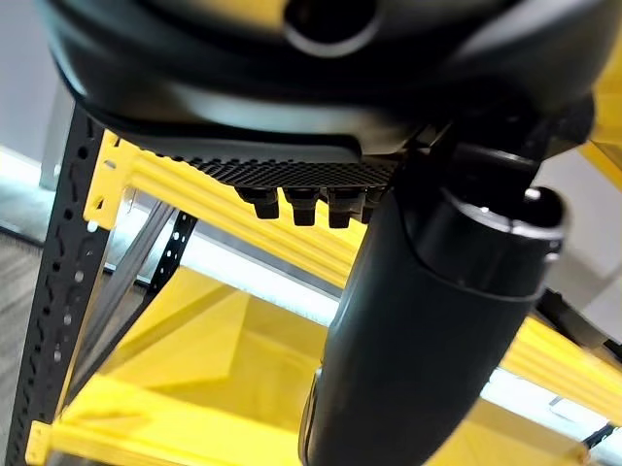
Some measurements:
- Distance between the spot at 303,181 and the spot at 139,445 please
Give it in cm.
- roughly 48.2 centimeters
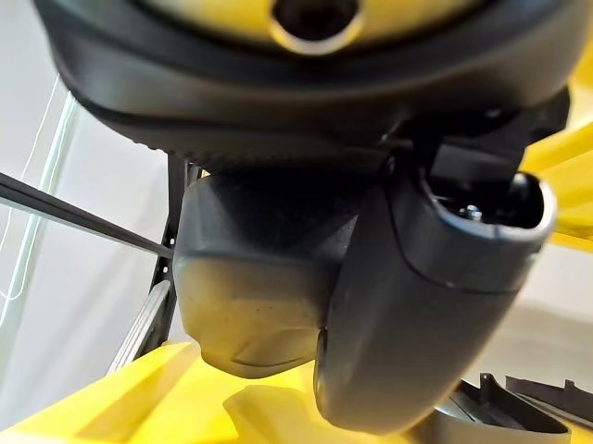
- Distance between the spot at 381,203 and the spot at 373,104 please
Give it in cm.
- roughly 2.1 centimeters
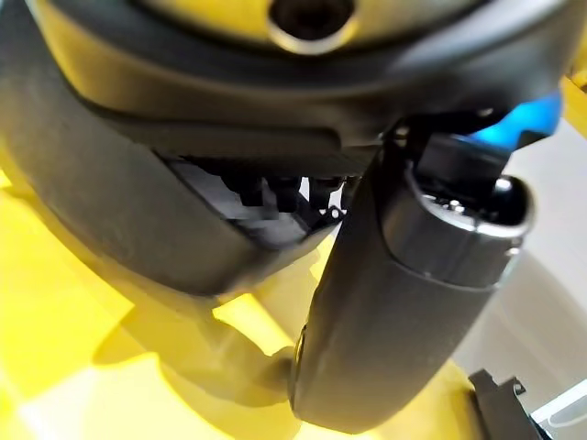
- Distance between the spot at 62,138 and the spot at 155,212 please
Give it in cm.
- roughly 2.8 centimeters
